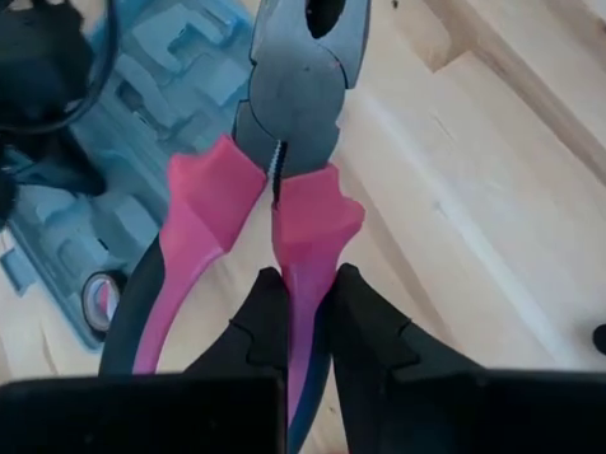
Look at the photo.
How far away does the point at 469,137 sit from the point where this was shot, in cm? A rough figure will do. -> 26
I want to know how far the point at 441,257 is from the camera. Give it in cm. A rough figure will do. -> 25
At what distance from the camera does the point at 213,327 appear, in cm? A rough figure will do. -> 28
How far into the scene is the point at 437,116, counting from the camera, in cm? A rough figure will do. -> 27
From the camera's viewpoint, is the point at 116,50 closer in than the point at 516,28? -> no
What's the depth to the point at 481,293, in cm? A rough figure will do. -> 24
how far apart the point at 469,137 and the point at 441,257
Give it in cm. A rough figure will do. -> 8
